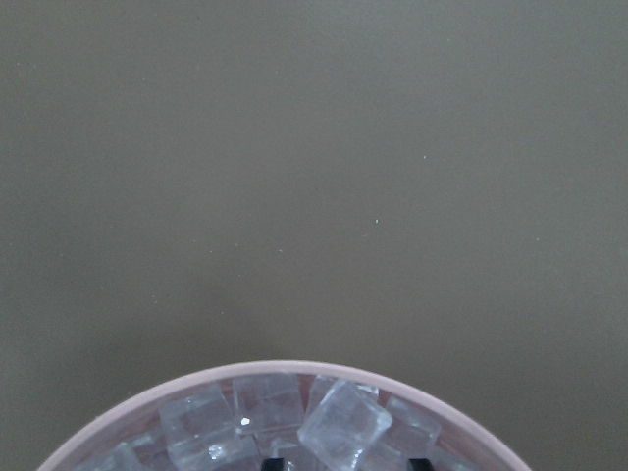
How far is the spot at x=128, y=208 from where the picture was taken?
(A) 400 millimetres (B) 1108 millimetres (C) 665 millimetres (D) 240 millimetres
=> D
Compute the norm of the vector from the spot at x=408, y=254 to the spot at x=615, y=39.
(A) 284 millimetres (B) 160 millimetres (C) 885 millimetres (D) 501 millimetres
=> B
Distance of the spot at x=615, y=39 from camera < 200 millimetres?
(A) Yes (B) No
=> B
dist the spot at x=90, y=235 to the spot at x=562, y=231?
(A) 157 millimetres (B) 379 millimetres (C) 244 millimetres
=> C
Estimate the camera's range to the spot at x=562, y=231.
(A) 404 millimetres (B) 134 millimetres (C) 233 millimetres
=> C
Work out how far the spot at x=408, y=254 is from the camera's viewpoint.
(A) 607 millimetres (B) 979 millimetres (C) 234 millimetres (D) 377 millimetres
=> C
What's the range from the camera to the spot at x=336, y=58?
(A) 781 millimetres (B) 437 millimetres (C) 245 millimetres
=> C
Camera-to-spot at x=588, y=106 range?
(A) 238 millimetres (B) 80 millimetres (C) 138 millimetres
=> A
